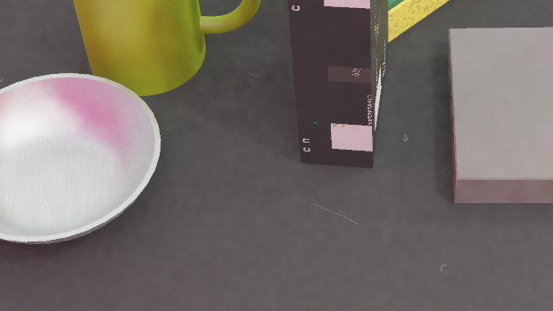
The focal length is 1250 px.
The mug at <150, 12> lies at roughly 0.665m from the camera.
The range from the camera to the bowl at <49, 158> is 0.677m.
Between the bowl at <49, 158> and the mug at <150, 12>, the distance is 0.096m.
